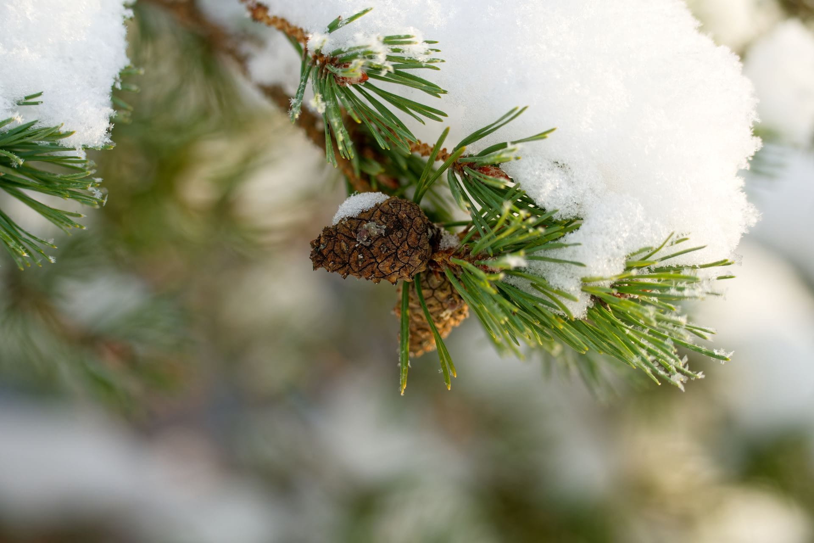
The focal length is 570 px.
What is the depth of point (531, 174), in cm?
17.9
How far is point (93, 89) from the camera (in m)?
0.192
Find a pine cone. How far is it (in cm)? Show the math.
Location: (376, 242)
Endpoints: (311, 256), (430, 233)
Apparent span = sqrt((430 - 311)^2 + (256 - 233)^2) = 121 px
Real span: about 3.9 cm
Depth = focal length * real span / apparent span = 570 * 3.9 / 121 = 18.4 cm
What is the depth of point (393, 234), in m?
0.183
